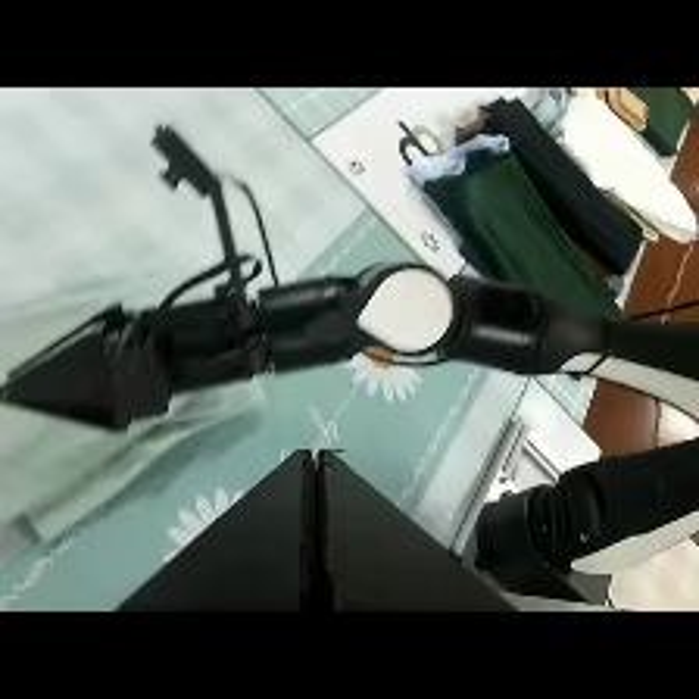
distance camera the spot at 591,438
Use mm. No need to be exact. Digits only.
1043

Distance of the spot at 560,394 from the lens, in mm? No need to be exact. Digits only.
1024

What's the camera's distance to the spot at 23,519, in mm? No need to be exact. Digits only.
564

Less than 300 millimeters between the lens and the spot at 450,329? Write 1 for yes and 0 for no.
0

Compared with the spot at 347,148, is the spot at 185,438 closer to the camera? Write 1 for yes and 0 for no.
1

So is the spot at 422,382 further from the camera than 2000 millimeters, would you say? Write 1 for yes and 0 for no.
0

Between the spot at 591,438 and the spot at 560,394, what's the distance, in mm? No need to be exact. Digits only.
81

